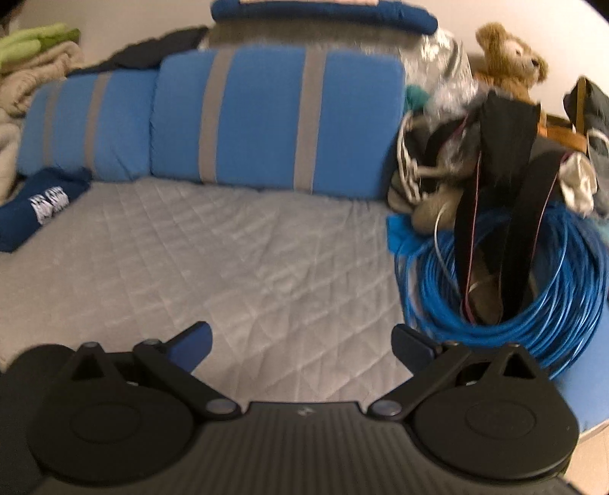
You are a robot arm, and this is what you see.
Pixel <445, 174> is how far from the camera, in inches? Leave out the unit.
18.1
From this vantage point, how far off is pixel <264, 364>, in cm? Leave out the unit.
29.2
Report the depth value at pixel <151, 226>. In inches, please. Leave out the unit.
18.9
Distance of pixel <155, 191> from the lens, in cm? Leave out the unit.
58.0
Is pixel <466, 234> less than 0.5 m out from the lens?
yep
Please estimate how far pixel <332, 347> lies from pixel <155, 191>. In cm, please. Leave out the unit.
52.6
